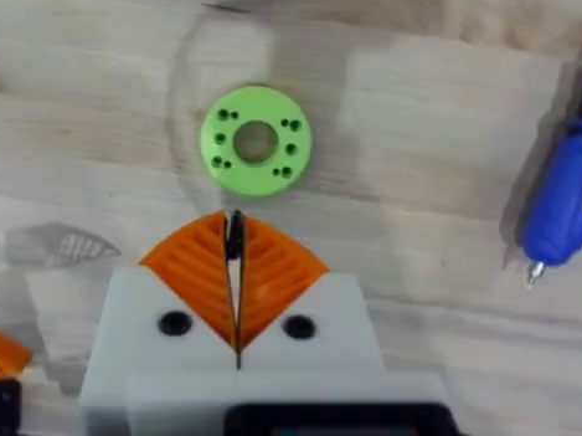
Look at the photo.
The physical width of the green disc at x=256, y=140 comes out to 3.5 inches.
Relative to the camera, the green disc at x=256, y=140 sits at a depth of 14.9 inches.
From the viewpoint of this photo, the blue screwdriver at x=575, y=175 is 13.5 inches away.
